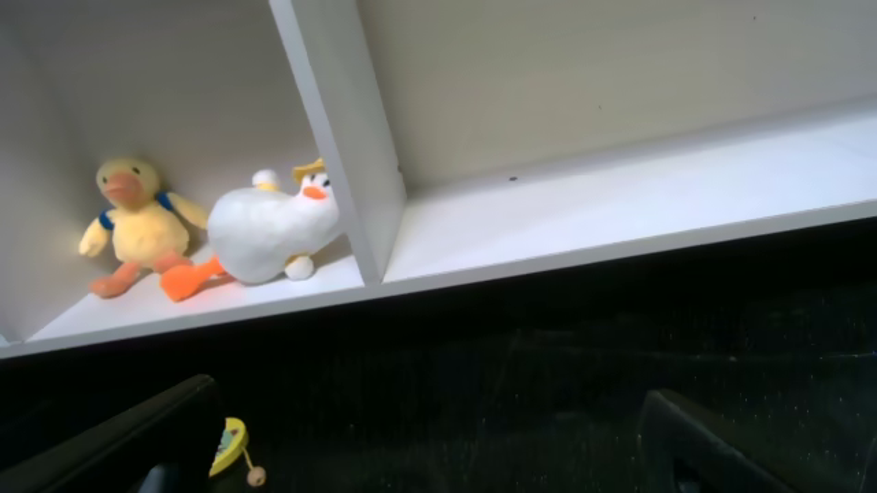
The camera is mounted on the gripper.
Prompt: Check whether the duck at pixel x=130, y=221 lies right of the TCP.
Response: No

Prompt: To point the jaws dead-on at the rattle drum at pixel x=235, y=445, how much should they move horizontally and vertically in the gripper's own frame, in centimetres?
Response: Left 14.7 centimetres and down 20.0 centimetres

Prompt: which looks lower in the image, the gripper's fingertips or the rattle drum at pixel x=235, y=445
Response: The rattle drum at pixel x=235, y=445

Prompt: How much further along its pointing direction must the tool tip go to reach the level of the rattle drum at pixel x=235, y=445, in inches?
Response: 5.4 inches

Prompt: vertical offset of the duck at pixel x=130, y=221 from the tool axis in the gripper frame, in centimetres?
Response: Down 10.0 centimetres

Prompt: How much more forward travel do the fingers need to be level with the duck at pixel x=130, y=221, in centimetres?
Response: 30.2 centimetres

